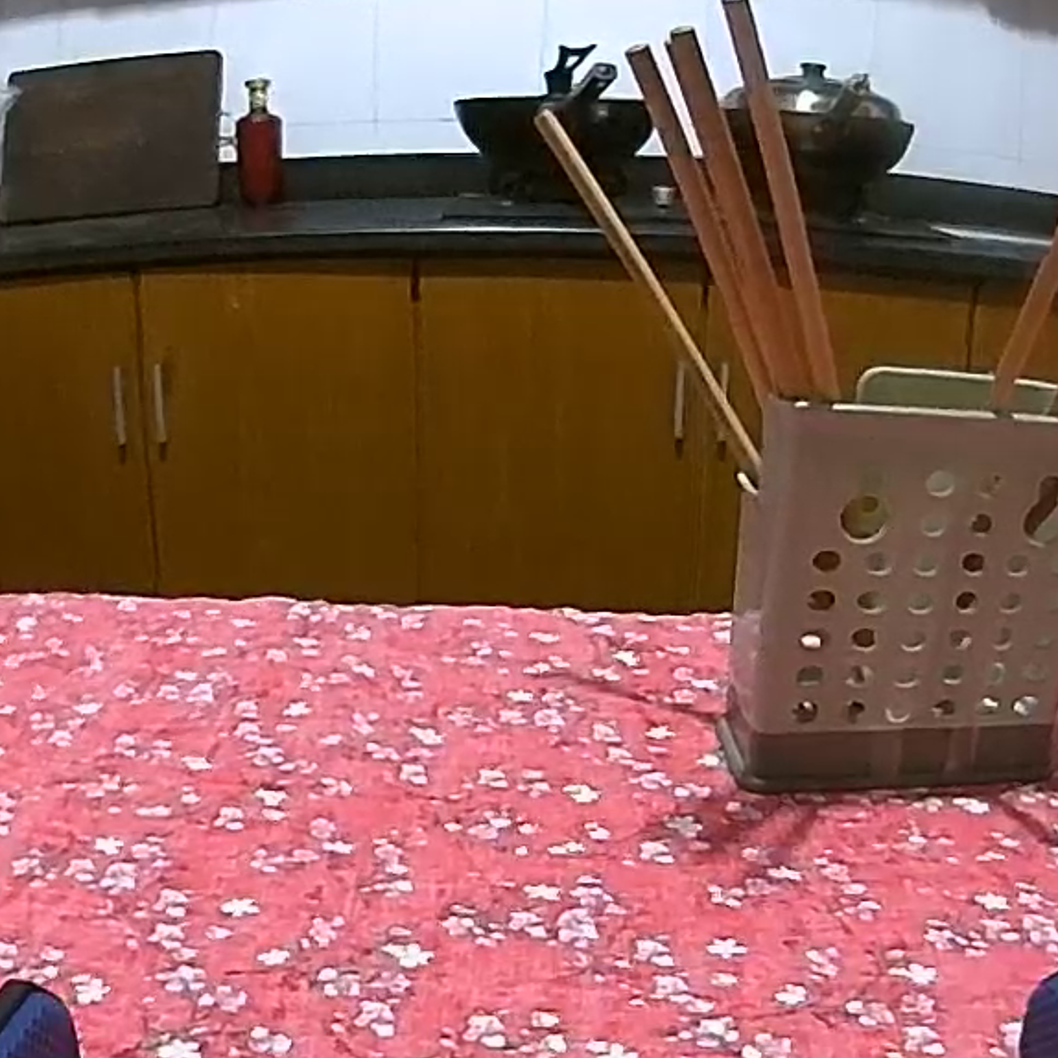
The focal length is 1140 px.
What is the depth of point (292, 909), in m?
0.334
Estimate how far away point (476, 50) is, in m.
1.795
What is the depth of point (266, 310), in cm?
142.1
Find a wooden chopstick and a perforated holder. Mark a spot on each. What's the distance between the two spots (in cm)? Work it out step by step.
Wooden chopstick: pixel (795, 255), depth ≈ 30.8 cm
Perforated holder: pixel (918, 537), depth ≈ 36.9 cm
Offset in the image plane ≈ 9.2 cm
Depth offset = 36.9 − 30.8 = 6.1 cm
Distance = √(offset in the image plane² + depth offset²) = √(9.2² + 6.1²) = 11.0 cm
